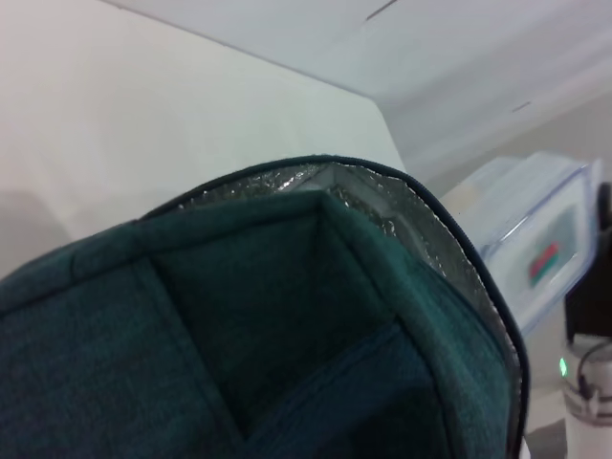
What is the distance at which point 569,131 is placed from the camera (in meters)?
1.380

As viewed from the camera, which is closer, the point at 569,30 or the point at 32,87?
the point at 32,87

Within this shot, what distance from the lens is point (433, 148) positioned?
129.0 centimetres

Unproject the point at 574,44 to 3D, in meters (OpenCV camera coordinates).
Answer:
(0.435, -0.299, 0.934)

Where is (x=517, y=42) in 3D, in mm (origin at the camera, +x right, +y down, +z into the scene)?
(315, -275, 850)

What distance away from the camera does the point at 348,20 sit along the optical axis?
2.056 ft

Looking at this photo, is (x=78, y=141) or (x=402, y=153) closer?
(x=78, y=141)

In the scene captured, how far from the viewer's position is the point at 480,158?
4.868 feet

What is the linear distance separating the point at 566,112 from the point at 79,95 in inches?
49.04

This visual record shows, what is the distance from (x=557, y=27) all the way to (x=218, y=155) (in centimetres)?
59.5

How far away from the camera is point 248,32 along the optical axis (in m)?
0.587

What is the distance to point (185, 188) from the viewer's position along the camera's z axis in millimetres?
455

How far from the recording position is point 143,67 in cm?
47.5

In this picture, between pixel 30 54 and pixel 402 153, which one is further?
pixel 402 153

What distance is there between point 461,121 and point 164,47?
783 millimetres

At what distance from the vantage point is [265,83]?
639 mm

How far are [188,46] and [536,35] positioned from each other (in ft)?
1.804

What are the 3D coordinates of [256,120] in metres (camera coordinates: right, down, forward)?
(-0.044, -0.115, 0.594)

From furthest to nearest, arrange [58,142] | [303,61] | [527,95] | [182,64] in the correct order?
1. [527,95]
2. [303,61]
3. [182,64]
4. [58,142]

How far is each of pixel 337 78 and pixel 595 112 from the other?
0.856 meters

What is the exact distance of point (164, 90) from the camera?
0.486 meters

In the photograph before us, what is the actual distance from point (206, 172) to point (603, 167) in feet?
3.867

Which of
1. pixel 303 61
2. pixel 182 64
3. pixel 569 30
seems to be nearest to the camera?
pixel 182 64
